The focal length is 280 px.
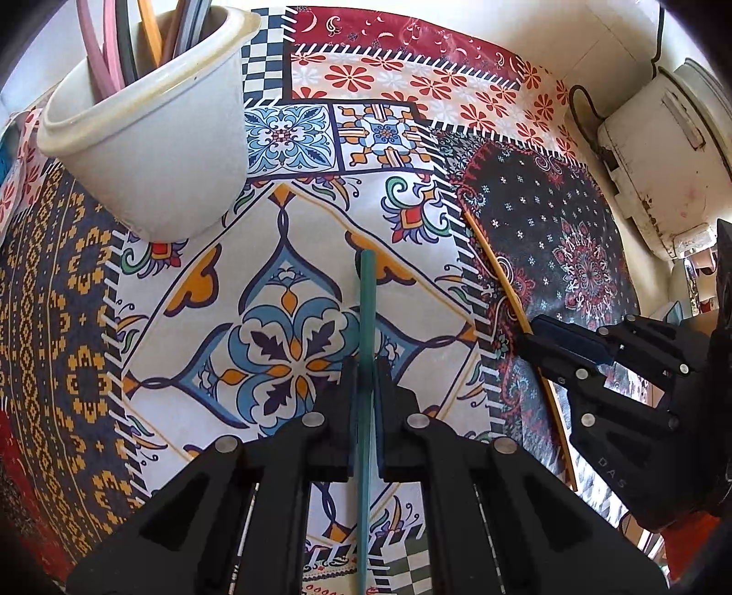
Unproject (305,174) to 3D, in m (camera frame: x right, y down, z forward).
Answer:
(-0.035, -0.069, 0.148)

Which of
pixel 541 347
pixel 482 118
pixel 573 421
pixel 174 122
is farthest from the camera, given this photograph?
pixel 482 118

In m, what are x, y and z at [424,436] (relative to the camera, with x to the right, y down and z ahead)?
(0.016, 0.040, 0.071)

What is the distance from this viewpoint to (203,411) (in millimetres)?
107

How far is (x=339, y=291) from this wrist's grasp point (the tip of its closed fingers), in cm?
3.9

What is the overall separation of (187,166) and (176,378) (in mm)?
94

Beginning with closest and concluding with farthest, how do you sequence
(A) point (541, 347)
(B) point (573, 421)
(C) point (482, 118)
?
(B) point (573, 421), (A) point (541, 347), (C) point (482, 118)

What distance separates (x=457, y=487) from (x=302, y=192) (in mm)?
149

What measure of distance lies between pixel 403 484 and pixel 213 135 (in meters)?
0.18

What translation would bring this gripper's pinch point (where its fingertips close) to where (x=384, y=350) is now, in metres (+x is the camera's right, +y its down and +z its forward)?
(0.009, -0.008, 0.005)

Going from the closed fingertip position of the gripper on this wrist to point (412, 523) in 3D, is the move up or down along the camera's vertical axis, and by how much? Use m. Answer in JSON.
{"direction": "down", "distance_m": 0.090}

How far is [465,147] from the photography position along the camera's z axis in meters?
0.18

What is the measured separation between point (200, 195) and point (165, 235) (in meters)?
0.03

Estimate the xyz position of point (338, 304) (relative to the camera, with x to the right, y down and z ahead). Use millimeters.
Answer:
(-13, 5, 135)

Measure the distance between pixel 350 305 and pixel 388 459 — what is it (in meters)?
0.08

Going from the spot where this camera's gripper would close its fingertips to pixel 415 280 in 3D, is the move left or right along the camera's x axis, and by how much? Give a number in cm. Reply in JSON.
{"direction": "right", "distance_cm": 2.6}

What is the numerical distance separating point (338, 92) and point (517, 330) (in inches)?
8.28

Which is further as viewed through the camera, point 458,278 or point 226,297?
point 458,278

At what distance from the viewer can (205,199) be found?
10.9 centimetres

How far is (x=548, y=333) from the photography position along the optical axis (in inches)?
5.65

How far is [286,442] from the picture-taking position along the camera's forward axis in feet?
0.23

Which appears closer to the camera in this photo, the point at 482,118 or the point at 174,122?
the point at 174,122

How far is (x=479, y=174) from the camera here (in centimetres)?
18.1

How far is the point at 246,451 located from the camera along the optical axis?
6.8 cm

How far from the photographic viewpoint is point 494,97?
0.23 m

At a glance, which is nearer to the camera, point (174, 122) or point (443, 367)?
point (174, 122)

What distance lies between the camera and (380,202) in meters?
0.15
